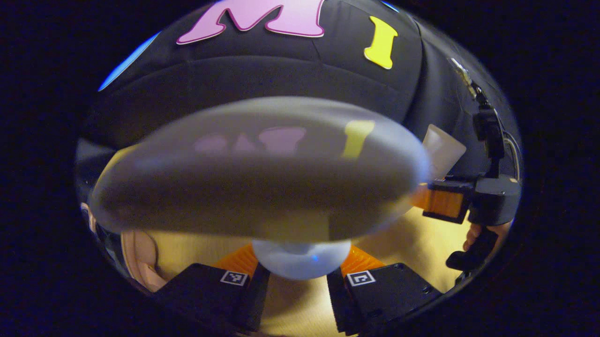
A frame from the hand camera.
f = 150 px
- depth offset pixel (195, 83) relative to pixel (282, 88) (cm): -12
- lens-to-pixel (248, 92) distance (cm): 32
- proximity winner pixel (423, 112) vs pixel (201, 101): pixel (201, 101)
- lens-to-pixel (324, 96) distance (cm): 41
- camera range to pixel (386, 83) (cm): 41
